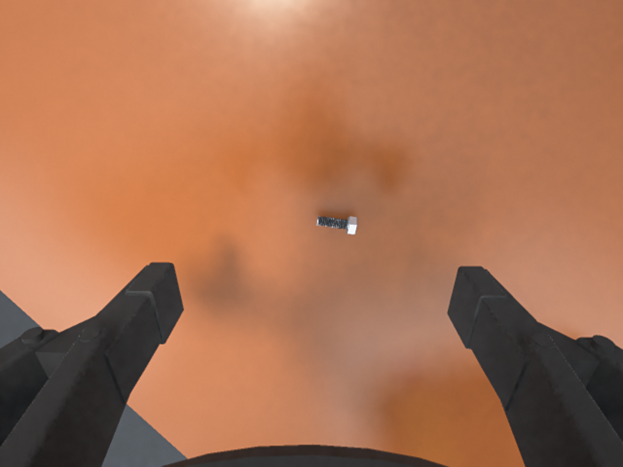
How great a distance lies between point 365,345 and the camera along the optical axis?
228 mm

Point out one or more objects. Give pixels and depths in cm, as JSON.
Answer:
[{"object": "bolt", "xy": [339, 223], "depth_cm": 17.6}]

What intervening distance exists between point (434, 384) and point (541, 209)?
14.8cm

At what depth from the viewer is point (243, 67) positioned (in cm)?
14.8

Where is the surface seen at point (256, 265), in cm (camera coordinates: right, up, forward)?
(-3.4, -1.9, 19.8)

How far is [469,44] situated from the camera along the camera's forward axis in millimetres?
143

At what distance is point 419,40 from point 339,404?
251 mm

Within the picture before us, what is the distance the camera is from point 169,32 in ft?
0.47

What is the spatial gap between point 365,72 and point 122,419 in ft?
6.69

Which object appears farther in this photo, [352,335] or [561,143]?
[352,335]

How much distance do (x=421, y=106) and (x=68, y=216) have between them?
7.86 inches

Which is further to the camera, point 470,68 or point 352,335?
point 352,335

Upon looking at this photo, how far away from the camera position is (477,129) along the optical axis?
15.9 cm

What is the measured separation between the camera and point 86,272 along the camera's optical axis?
20.2 cm

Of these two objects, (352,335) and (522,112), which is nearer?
(522,112)

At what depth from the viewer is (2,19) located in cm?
14.1

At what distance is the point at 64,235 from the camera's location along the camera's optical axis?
0.623ft

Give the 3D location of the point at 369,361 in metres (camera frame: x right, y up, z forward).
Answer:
(0.042, -0.093, 0.235)
